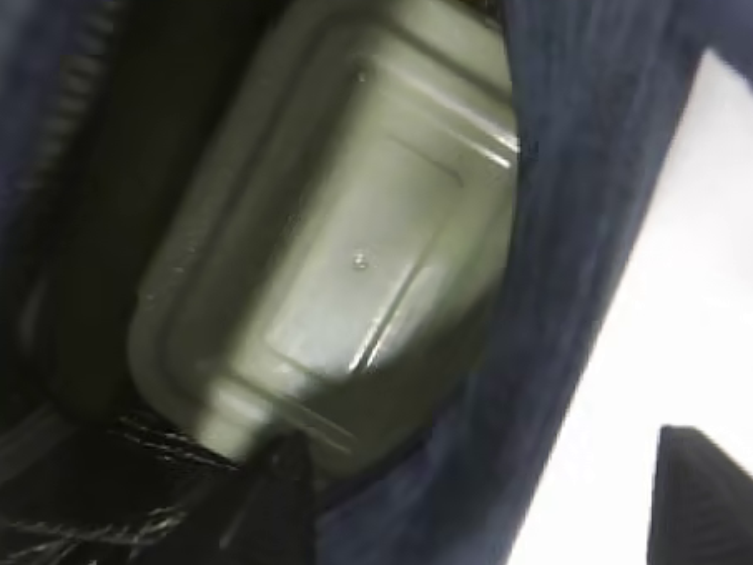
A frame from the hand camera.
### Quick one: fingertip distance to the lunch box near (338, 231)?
I estimate 131 millimetres.

